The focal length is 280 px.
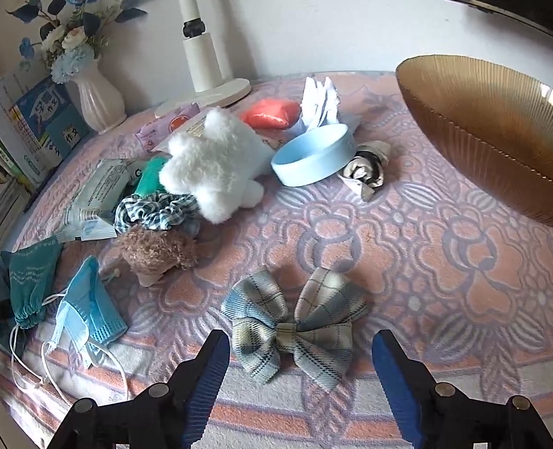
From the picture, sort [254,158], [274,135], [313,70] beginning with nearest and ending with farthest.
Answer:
[254,158] → [274,135] → [313,70]

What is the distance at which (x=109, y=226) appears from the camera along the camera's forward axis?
22.4cm

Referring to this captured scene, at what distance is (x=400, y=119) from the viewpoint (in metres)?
0.268

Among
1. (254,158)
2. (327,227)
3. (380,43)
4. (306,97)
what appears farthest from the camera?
(380,43)

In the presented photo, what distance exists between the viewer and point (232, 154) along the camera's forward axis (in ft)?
0.663

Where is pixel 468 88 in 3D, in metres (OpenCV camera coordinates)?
(0.219, -0.173, 0.242)

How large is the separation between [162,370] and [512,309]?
8.70 inches

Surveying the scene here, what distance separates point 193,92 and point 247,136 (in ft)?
0.933

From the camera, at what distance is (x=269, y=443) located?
0.107 meters

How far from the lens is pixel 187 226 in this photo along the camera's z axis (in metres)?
0.191

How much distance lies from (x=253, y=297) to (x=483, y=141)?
15.7cm

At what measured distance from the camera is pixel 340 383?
0.121 meters

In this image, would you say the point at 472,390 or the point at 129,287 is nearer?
the point at 472,390

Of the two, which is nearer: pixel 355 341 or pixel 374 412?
pixel 374 412

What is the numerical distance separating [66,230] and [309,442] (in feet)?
0.939

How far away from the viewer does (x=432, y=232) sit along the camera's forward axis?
0.169 m

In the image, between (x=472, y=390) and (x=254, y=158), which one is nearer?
(x=472, y=390)

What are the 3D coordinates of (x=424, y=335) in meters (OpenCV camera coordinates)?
(0.081, 0.059, 0.126)

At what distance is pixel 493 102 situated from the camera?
239 mm

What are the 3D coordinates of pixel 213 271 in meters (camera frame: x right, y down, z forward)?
(-0.044, 0.032, 0.186)

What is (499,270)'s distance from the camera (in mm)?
137

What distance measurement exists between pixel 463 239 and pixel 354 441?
0.481ft

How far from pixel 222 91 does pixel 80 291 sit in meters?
0.343
